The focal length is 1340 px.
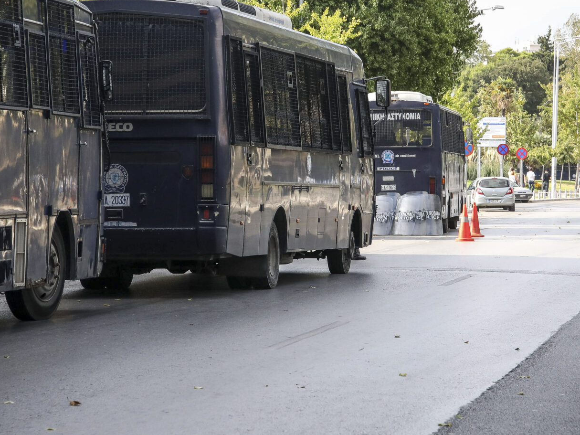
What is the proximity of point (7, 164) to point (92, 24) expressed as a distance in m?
2.72

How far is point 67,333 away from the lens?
1207 centimetres

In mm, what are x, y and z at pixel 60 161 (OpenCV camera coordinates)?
(-2286, -563, 13338)

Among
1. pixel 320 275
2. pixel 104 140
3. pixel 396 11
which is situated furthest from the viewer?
pixel 396 11

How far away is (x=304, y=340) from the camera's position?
11.7m

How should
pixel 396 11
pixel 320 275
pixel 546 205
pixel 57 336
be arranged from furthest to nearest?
pixel 546 205, pixel 396 11, pixel 320 275, pixel 57 336

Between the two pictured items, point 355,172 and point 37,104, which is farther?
point 355,172

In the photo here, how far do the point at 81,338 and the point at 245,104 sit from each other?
16.1ft

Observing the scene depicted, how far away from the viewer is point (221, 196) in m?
15.0

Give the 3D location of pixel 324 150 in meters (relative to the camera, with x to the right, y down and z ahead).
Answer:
(0.49, -0.94, 18.84)

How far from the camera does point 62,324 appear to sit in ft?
42.2

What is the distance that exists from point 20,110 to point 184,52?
3.18 metres

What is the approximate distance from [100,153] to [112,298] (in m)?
2.11

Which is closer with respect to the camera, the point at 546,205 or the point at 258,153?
the point at 258,153

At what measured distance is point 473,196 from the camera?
54606 mm

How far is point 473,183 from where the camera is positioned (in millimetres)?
65644

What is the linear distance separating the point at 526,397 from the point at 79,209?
253 inches

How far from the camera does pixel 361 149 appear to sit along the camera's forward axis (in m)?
20.9

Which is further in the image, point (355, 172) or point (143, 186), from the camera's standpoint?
point (355, 172)

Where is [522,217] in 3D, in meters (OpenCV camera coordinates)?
(8.09, -0.02, 46.47)

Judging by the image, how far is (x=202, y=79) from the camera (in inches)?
591

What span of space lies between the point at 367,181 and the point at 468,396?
494 inches

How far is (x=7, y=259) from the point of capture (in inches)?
478
